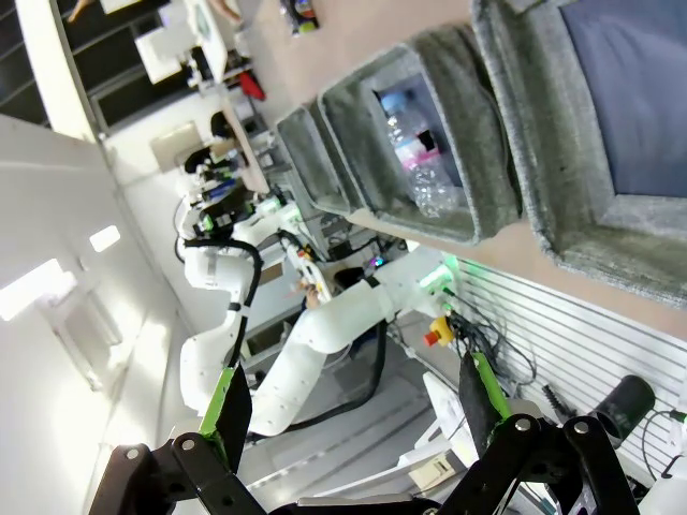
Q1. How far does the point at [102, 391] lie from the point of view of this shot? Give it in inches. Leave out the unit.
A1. 94

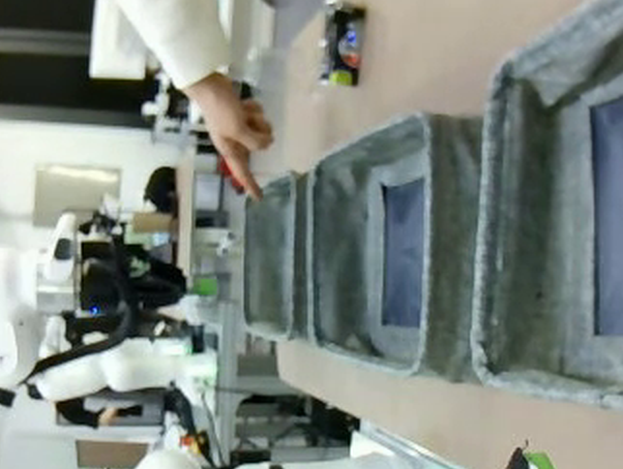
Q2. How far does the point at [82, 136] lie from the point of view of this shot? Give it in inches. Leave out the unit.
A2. 236

